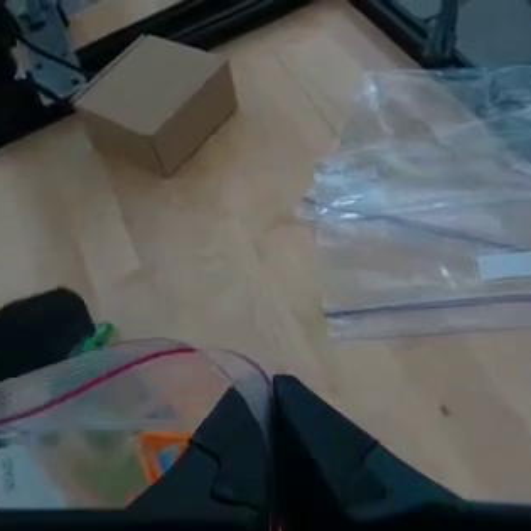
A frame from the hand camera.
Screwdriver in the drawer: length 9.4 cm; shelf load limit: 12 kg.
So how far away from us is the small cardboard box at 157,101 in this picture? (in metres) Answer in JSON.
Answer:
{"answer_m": 0.467}
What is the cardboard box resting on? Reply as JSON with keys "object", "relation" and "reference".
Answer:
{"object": "cardboard box", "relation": "on", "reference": "wooden table"}
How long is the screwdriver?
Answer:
9.4 cm
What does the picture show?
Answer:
A dark gripper holds a clear zip bag with colorful contents above a light wooden table, where a small cardboard box and more clear plastic bagging lie.
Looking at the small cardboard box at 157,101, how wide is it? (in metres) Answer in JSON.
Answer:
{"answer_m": 0.121}
